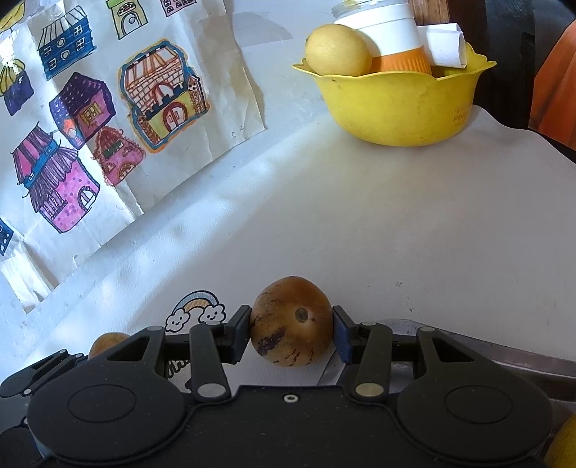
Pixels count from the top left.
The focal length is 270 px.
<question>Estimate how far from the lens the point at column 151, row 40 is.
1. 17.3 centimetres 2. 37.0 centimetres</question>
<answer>1. 17.3 centimetres</answer>
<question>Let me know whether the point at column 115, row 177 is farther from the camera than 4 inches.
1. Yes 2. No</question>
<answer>1. Yes</answer>
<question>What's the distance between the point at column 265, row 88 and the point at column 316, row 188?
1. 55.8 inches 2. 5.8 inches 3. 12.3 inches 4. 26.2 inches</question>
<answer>2. 5.8 inches</answer>
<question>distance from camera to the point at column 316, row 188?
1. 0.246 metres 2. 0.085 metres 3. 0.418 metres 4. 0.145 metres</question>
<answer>1. 0.246 metres</answer>
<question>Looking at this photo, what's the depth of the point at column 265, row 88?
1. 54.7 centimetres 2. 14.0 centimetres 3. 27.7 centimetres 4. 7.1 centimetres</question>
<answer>3. 27.7 centimetres</answer>
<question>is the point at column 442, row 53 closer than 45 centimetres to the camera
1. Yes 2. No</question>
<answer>1. Yes</answer>
